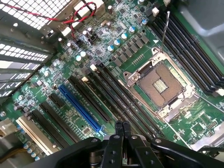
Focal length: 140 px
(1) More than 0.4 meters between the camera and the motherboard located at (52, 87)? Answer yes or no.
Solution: no
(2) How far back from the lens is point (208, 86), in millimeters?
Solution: It's about 205 millimeters away.
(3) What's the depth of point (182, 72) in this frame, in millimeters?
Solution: I'd estimate 208 millimeters.
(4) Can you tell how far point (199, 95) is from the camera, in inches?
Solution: Looks like 8.2 inches.
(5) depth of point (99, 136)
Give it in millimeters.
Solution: Maybe 221 millimeters.
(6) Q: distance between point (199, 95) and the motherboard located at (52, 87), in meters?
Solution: roughly 0.225 meters
